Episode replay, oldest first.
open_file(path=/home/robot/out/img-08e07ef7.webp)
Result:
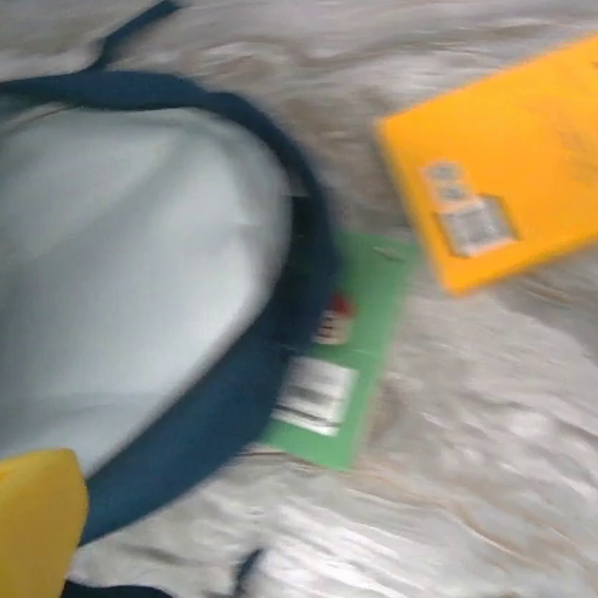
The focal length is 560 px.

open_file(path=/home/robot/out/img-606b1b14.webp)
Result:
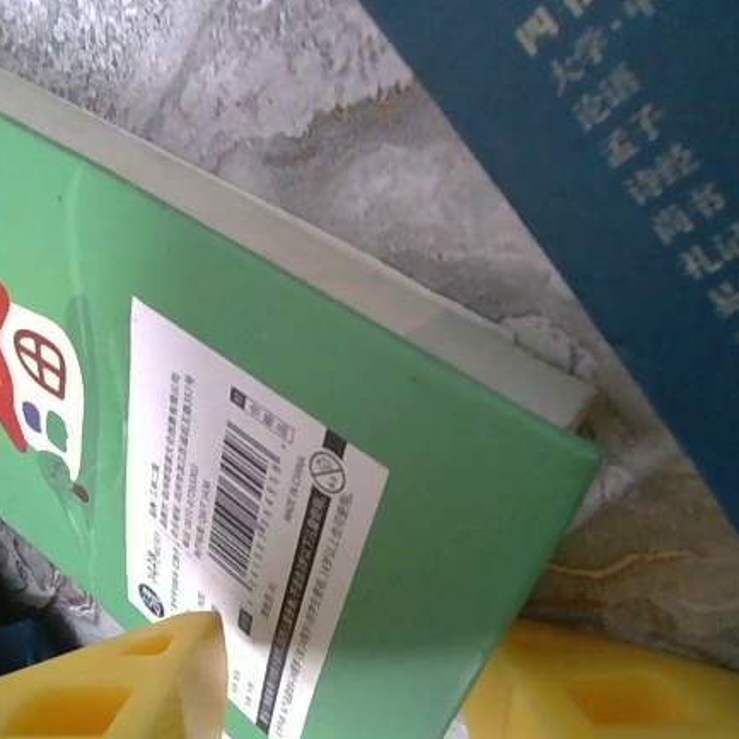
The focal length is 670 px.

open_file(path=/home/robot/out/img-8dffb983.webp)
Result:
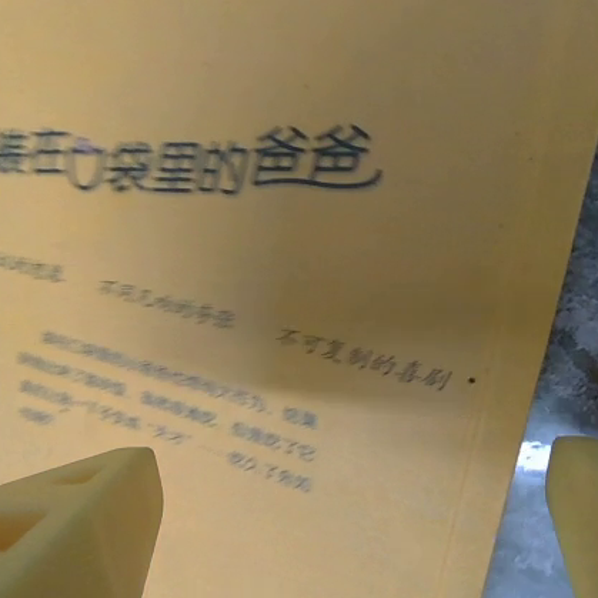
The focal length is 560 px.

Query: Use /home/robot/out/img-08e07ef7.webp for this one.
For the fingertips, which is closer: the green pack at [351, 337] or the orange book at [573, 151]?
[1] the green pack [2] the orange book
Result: 1
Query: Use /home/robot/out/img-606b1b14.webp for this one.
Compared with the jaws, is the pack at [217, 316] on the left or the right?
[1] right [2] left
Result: 2
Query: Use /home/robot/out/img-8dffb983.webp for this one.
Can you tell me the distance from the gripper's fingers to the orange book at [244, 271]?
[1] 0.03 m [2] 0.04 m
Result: 2
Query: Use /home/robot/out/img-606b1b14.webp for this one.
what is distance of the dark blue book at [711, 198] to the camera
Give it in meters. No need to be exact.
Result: 0.05 m
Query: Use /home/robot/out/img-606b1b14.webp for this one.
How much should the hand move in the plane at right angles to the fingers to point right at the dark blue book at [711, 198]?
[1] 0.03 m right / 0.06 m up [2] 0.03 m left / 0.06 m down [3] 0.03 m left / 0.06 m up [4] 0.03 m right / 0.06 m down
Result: 1
